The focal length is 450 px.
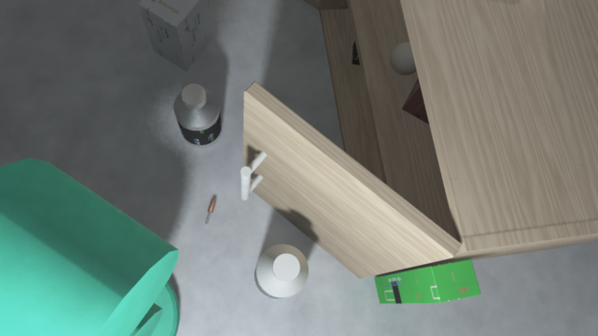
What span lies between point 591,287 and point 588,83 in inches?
16.20

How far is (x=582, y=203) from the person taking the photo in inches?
15.29

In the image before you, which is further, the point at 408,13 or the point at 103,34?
the point at 103,34

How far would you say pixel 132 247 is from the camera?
0.289m

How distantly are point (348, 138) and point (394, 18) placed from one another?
19.0 cm

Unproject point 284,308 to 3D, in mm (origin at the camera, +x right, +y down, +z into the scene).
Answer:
(-20, 195, 626)

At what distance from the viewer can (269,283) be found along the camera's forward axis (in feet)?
1.709

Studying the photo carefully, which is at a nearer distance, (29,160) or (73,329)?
(73,329)

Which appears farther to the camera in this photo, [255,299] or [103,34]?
[103,34]

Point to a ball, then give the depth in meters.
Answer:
[402, 59], 0.541 meters

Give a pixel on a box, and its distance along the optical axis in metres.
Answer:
(429, 284), 0.467 metres

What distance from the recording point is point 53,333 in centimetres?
25.9

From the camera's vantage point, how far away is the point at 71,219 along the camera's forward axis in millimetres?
283

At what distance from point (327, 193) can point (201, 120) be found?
9.18 inches

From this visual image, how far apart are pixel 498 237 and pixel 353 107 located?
38.8 cm

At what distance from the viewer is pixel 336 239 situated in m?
0.562

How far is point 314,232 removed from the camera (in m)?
0.607

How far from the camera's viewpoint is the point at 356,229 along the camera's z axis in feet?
1.552

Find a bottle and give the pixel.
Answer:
[198,116]

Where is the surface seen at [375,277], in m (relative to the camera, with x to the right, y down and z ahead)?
(0.111, 0.159, 0.654)
